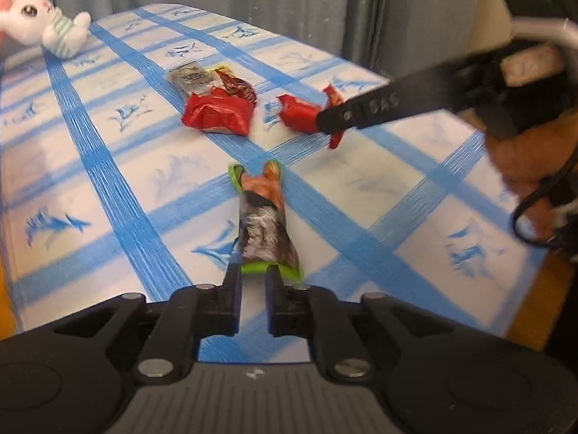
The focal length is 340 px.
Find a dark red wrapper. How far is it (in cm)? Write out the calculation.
Position in the image: (299, 112)
Edges: (292, 129), (303, 100)
Size in pixels = √((303 − 292)² + (129 − 100)²) = 31 px
Physical size ≈ 2.8 cm
Distance = focal length × physical size / size in pixels = 340 × 2.8 / 31 = 30.7 cm
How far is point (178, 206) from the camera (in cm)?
25.3
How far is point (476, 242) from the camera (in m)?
0.215
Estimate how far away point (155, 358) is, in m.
0.063
